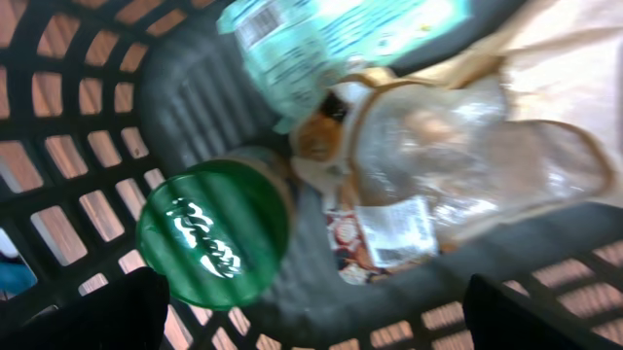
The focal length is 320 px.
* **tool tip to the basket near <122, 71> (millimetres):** 167
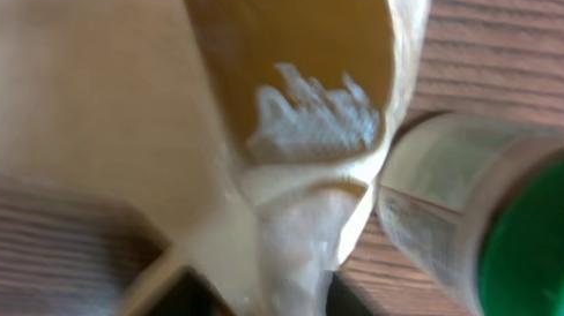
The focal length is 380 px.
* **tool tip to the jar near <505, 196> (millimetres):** 70
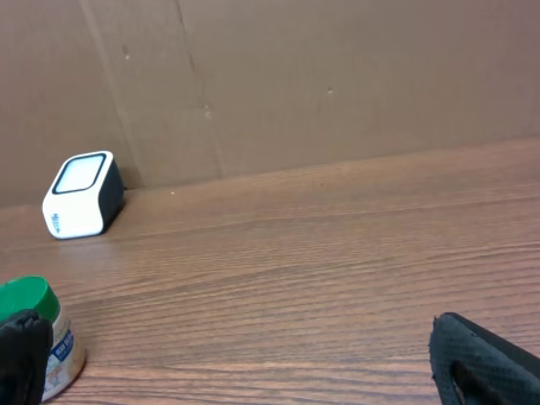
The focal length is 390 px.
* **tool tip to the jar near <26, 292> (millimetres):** 286
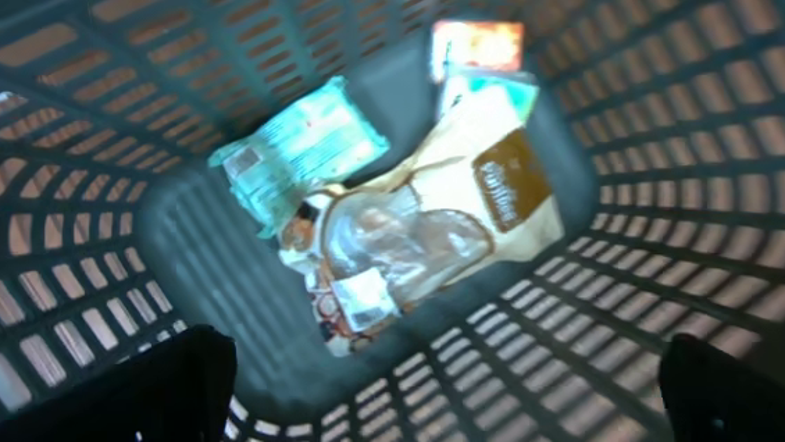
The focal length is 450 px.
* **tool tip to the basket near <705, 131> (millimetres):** 268
